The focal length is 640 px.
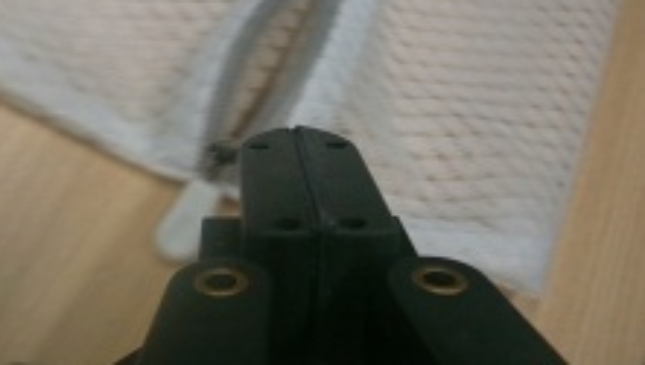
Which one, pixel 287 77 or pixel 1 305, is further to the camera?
pixel 287 77

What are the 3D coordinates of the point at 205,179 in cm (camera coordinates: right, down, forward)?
(-2.7, -0.1, 14.5)

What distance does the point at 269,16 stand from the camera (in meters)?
0.169

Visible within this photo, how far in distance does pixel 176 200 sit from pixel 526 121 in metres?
0.101

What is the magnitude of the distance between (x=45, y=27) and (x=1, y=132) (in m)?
0.030

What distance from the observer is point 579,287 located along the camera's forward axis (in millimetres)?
170

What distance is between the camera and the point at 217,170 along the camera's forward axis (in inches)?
5.73

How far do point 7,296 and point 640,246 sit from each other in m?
0.161

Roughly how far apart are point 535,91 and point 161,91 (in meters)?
0.107

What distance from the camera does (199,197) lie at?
0.472ft

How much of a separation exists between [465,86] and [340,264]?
120 millimetres

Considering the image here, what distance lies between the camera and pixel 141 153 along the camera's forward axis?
0.146m

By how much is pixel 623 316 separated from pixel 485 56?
0.261 ft

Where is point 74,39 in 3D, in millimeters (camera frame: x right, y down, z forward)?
(-63, -36, 155)

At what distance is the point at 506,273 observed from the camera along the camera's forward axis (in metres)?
0.157

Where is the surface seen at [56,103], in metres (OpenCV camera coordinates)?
(-0.063, -0.019, 0.146)

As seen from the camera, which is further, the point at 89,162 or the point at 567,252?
the point at 567,252

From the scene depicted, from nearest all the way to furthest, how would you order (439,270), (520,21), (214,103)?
(439,270) → (214,103) → (520,21)

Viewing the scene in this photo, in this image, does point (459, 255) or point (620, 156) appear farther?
point (620, 156)

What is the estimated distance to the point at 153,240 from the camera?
0.143 meters

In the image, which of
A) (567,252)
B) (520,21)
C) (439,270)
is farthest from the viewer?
(520,21)

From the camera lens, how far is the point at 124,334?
5.22 inches

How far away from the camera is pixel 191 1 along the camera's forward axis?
171 mm
